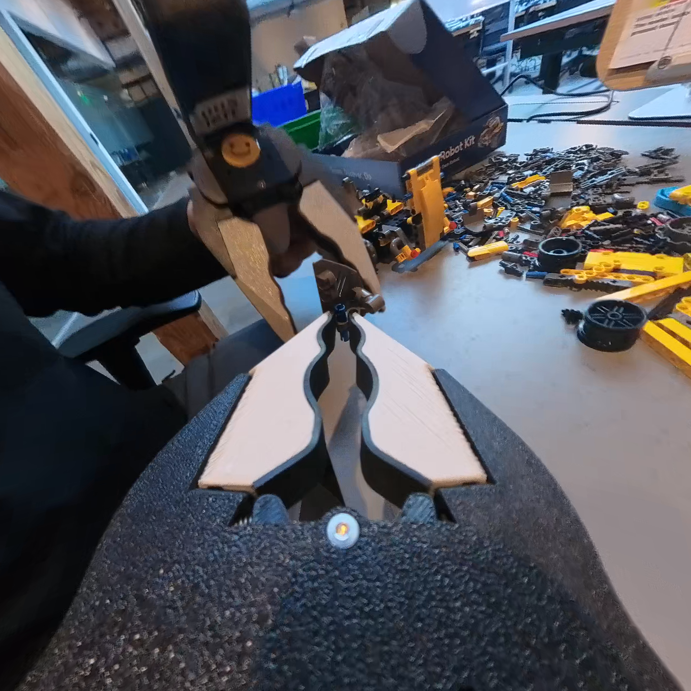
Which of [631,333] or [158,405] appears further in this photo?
[158,405]

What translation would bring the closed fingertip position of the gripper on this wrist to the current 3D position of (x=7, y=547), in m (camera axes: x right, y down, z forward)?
(-0.202, 0.135, 0.021)

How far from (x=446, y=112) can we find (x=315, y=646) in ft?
1.865

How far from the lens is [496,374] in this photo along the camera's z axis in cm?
19.8

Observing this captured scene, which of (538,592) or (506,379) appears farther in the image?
(506,379)

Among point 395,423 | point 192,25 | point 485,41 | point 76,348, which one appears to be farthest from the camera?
point 485,41

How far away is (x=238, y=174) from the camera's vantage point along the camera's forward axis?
0.195 metres

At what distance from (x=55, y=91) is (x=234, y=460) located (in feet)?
18.935

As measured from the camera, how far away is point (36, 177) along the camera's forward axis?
0.755 metres

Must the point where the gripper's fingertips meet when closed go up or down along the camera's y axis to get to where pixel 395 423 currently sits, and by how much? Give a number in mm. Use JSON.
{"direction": "down", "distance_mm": 35}

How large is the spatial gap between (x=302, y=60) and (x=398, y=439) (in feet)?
2.374

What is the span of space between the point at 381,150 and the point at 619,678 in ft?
1.808

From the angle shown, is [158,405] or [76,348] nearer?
[158,405]

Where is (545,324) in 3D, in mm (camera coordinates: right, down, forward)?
(149, -16, 217)

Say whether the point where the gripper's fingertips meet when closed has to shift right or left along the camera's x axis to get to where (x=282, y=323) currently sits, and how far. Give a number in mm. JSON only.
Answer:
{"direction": "left", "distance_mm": 39}

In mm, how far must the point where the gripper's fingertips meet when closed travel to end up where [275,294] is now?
57

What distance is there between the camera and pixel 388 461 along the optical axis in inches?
2.68

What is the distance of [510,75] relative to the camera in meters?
3.560

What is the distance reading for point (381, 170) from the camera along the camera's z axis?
1.513ft

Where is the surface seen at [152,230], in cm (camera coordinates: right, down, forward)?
(-21.2, -12.6, 31.8)

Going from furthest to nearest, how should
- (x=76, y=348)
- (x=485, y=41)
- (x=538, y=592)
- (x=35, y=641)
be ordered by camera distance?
(x=485, y=41), (x=76, y=348), (x=35, y=641), (x=538, y=592)

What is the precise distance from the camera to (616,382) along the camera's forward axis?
0.173 meters

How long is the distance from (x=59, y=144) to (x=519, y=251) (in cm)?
108.8

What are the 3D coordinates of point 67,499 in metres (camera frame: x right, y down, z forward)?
(-0.195, 0.108, 0.203)

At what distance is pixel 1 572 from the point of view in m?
0.169

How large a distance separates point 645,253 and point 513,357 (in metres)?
0.148

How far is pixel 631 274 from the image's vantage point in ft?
0.717
